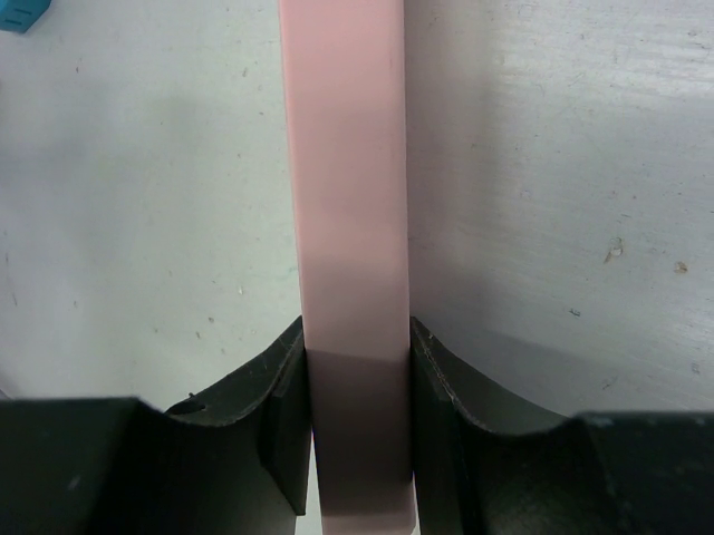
Prompt: Tell me by how much point (683,331) is farther from the camera than point (470,478).
Response: About 2 in.

Prompt: Which one is closer to the lens, the pink socket strip at (343,167) or point (209,144), in this image?
Response: The pink socket strip at (343,167) is nearer.

Prompt: nearer the camera? point (73,281) or point (517,247)
Response: Point (517,247).

Prompt: Give the depth of point (501,184) relative to the camera.
Response: That's 5 in.

